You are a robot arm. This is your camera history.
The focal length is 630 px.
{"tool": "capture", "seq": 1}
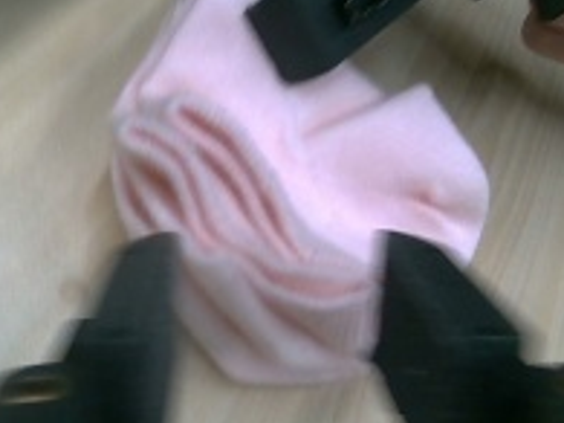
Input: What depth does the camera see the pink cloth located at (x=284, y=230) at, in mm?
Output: 132 mm
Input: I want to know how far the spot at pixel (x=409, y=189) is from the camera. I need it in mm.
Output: 142 mm
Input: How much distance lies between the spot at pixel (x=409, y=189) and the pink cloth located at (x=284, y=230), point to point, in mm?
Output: 30 mm
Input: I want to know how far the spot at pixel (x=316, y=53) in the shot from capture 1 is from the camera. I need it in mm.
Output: 143 mm
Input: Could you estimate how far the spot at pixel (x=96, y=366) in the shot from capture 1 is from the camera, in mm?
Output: 68 mm
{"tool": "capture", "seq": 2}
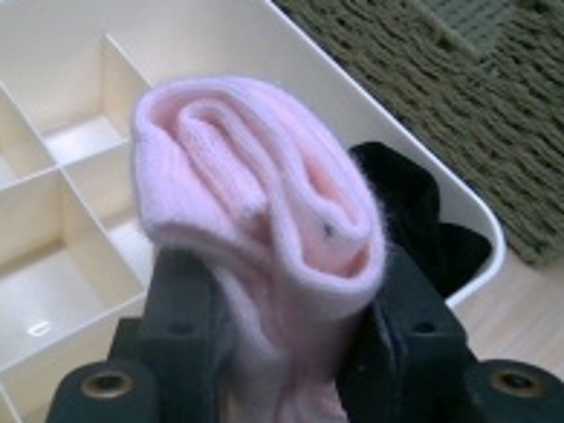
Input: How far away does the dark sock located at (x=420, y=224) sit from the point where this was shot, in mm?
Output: 237 mm
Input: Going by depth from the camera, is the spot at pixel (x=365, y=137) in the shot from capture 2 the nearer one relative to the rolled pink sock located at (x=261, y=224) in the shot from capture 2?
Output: nope
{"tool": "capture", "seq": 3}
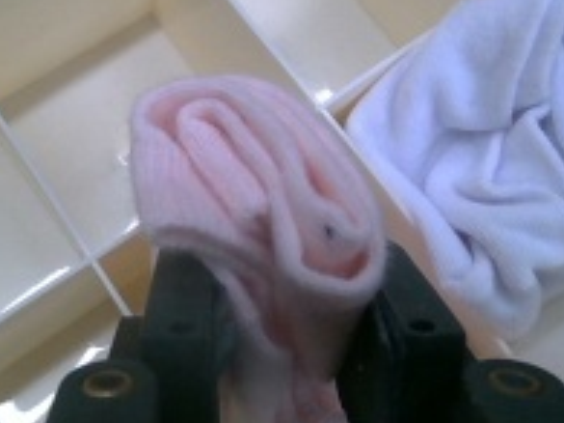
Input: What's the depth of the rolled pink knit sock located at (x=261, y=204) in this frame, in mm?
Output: 87 mm
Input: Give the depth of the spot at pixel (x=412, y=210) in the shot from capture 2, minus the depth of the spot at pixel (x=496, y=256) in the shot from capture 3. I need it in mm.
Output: 117 mm
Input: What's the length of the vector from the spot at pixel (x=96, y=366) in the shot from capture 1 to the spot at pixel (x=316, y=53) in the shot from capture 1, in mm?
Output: 96 mm
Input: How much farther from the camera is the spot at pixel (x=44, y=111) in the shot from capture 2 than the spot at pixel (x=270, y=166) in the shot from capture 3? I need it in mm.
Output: 204 mm
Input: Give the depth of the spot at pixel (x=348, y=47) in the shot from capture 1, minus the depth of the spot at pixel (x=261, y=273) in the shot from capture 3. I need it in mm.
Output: 58 mm
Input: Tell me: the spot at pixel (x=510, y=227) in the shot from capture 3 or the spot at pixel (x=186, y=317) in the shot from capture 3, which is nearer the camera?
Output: the spot at pixel (x=186, y=317) in the shot from capture 3
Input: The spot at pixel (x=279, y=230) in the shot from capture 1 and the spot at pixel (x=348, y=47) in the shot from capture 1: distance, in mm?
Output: 46 mm
